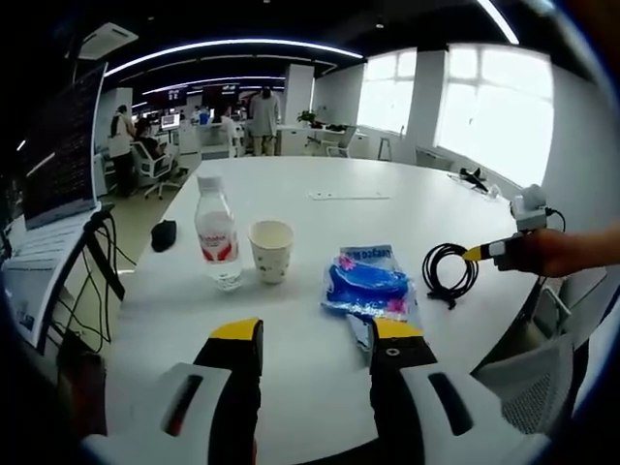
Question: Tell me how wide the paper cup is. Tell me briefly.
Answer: 2 inches or so.

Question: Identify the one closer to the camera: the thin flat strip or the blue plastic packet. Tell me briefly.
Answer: the blue plastic packet

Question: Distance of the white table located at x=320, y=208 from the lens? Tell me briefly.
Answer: 22 inches, roughly.

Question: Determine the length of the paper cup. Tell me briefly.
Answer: 4 inches, roughly.

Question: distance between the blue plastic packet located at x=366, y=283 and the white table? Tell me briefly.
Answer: I'd say 12 inches.

